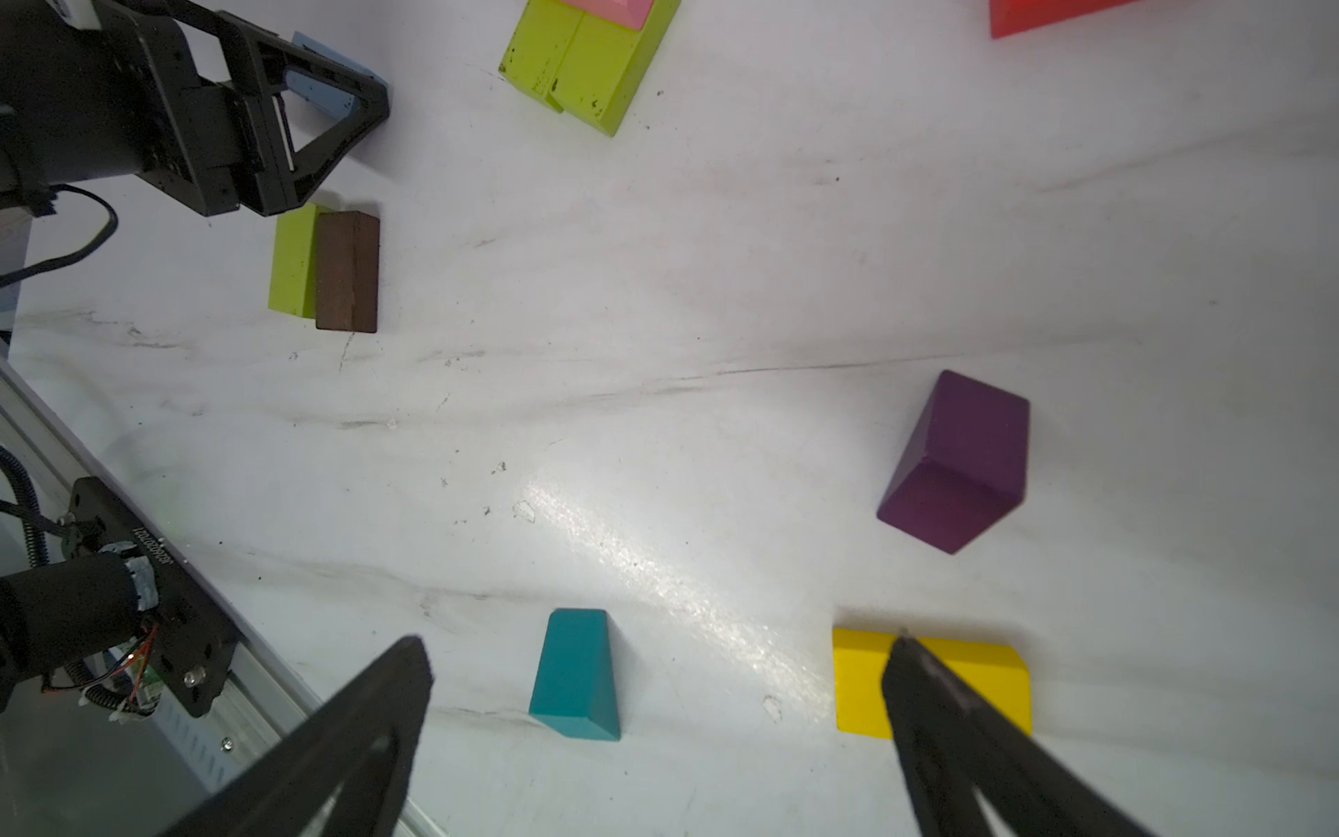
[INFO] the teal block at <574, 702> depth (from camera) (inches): 8
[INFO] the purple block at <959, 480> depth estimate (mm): 146
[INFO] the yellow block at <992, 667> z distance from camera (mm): 156
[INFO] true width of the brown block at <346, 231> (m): 0.03
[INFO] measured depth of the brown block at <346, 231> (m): 0.25
